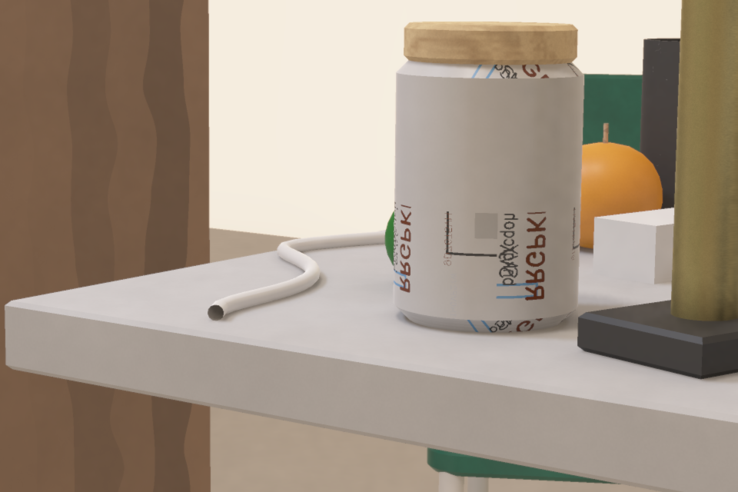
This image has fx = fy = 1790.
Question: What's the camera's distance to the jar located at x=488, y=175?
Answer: 27.3 in

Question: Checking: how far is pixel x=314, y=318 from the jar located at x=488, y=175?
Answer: 3.9 in

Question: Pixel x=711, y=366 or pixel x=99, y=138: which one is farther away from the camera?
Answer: pixel x=99, y=138

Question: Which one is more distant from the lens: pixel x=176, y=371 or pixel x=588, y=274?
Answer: pixel x=588, y=274

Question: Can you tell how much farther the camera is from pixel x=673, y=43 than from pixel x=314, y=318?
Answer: 7.8 in

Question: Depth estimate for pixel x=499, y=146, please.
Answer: 27.2 in

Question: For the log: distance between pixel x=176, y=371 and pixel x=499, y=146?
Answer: 6.2 in

